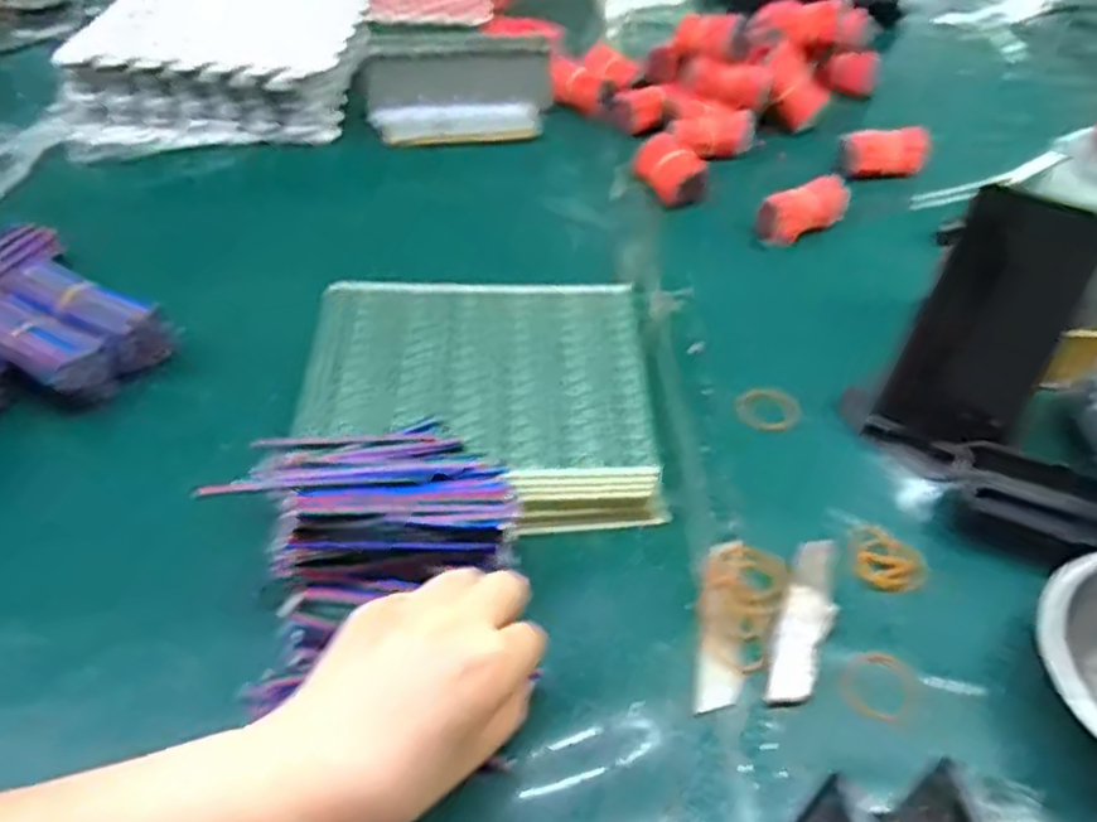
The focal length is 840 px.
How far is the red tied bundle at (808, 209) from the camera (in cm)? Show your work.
Opposite edges: (754, 229), (850, 194)
Real size ~ 7.8 cm
Size in the image = sqrt((850 - 754)**2 + (229 - 194)**2) = 102 px
Depth = focal length * real size / size in the image = 840 * 7.8 / 102 = 64.2 cm
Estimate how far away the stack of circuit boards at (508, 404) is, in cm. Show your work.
Opposite edges: (289, 428), (654, 431)
Real size ~ 21.9 cm
Size in the image = sqrt((654 - 289)**2 + (431 - 428)**2) = 365 px
Depth = focal length * real size / size in the image = 840 * 21.9 / 365 = 50.4 cm
